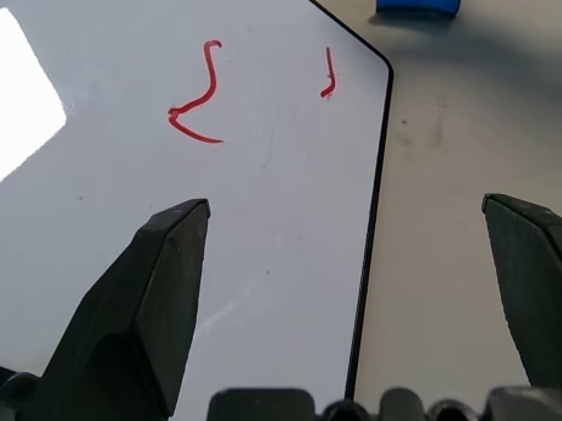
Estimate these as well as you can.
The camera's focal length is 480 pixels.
Say whether the spot at <81, 139> is located less than 80 millimeters from the camera that shot this. Write 1 for yes and 0 for no. 0
Say whether the spot at <219, 337> is located less than 200 millimeters from the camera that shot this. Write 1 for yes and 0 for no. 1
Say whether the spot at <153, 192> is located less than 200 millimeters from the camera that shot this. Write 1 for yes and 0 for no. 1
